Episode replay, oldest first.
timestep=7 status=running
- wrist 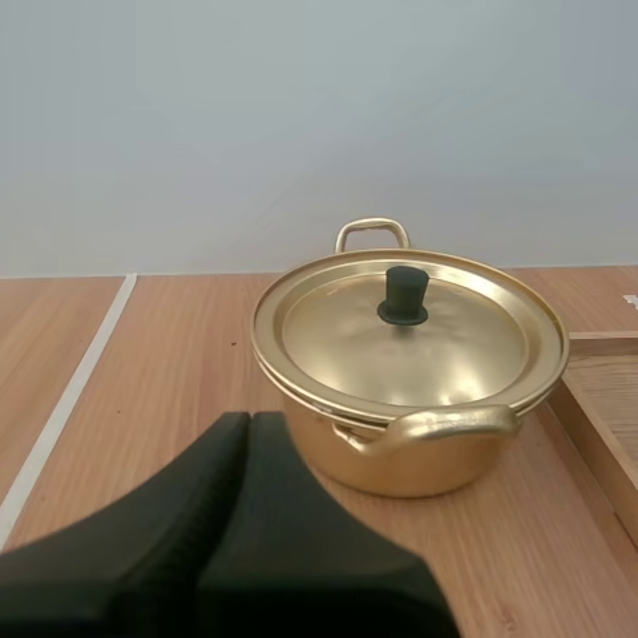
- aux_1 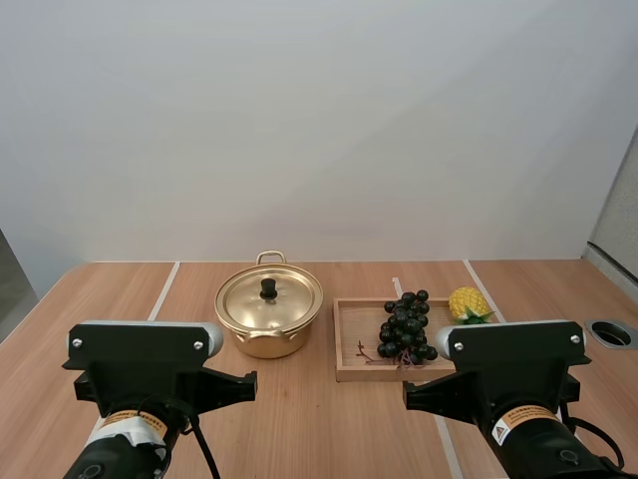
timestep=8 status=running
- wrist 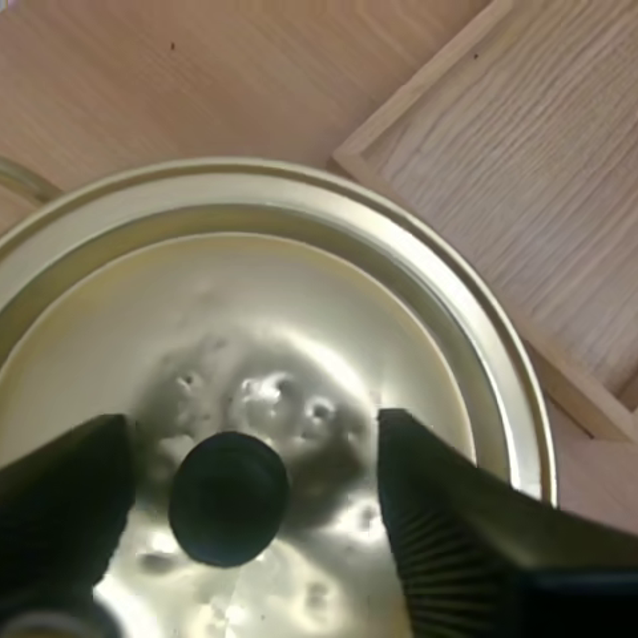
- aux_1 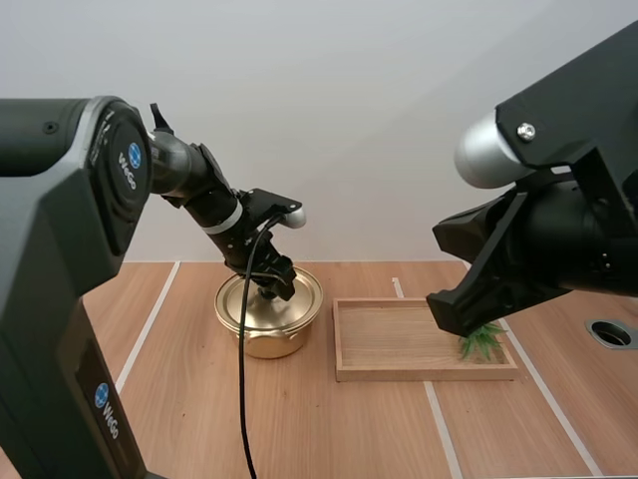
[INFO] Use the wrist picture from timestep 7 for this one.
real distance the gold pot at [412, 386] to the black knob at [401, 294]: 51 mm
